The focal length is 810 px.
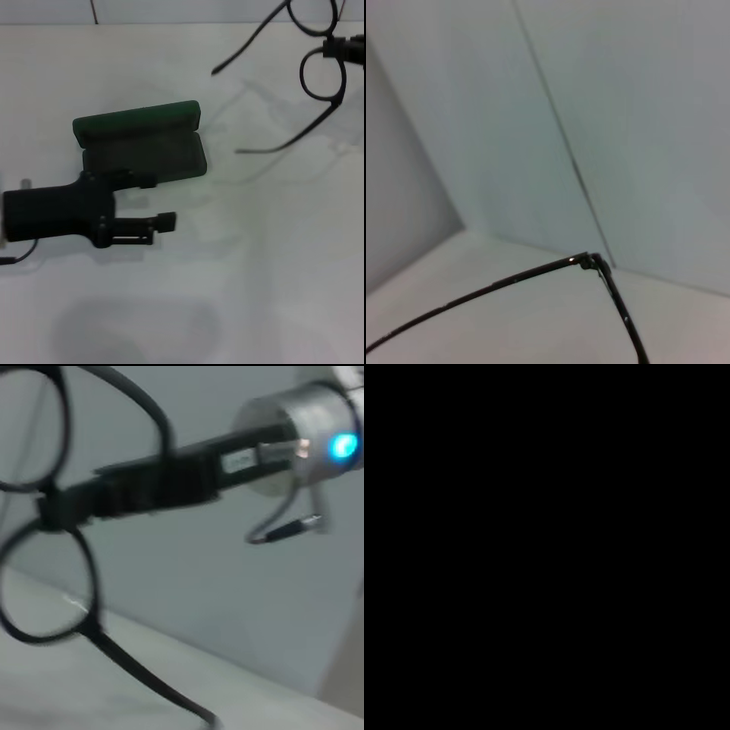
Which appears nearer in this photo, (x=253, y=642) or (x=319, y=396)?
(x=319, y=396)

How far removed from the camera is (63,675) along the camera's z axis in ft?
2.102

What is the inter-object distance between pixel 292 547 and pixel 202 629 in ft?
0.410

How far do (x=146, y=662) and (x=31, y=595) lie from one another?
0.502 feet

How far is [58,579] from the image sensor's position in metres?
0.886

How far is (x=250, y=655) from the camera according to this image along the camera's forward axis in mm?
847

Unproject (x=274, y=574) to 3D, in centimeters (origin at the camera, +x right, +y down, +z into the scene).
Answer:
(9.3, 2.6, 83.4)

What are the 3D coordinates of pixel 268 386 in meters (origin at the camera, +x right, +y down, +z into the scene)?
(0.084, -0.158, 0.815)

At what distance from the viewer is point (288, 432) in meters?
0.467

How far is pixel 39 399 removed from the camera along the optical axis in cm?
87.2

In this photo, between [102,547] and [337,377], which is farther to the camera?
[102,547]

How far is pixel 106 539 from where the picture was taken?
86.9 cm

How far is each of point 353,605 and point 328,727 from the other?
13.4cm

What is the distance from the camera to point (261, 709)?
744mm

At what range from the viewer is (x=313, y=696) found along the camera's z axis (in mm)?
842

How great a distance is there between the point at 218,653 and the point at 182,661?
0.066m

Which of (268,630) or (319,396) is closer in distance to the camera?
(319,396)

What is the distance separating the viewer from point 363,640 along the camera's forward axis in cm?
168.7

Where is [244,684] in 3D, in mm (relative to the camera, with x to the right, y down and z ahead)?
(60, 132, 798)

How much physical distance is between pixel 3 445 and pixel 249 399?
10.09 inches

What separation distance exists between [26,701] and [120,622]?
0.947 feet
